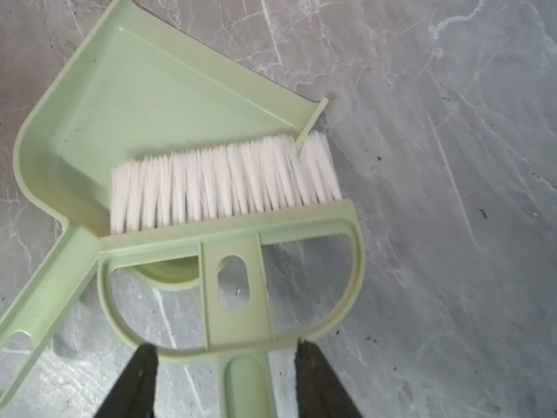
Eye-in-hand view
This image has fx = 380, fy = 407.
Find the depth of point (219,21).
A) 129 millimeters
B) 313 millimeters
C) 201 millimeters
C) 201 millimeters
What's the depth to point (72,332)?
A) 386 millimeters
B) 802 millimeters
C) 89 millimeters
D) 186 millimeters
D) 186 millimeters
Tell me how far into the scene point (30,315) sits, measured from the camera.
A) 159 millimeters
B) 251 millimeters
A) 159 millimeters
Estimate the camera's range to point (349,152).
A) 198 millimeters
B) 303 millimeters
A) 198 millimeters
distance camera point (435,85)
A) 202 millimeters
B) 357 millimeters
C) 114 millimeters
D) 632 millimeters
A) 202 millimeters
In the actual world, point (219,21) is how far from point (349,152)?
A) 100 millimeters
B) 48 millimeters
A) 100 millimeters
